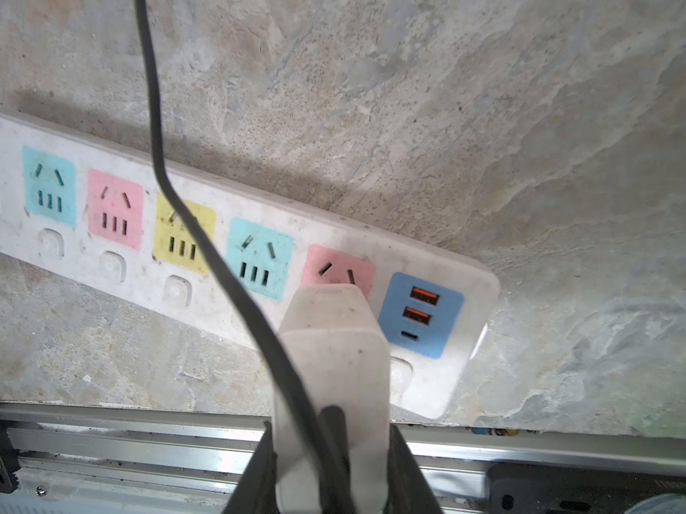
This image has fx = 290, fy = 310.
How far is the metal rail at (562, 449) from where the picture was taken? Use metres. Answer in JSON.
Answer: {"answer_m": 0.159}
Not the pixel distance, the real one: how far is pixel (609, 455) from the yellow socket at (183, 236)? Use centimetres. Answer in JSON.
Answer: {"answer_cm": 25.3}
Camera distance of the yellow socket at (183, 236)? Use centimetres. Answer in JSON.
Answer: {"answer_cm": 15.1}
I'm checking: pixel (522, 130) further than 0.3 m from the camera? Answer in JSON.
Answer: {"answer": false}
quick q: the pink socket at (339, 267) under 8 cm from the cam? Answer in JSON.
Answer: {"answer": false}
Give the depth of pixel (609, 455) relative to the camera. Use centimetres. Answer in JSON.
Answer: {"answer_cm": 15.3}
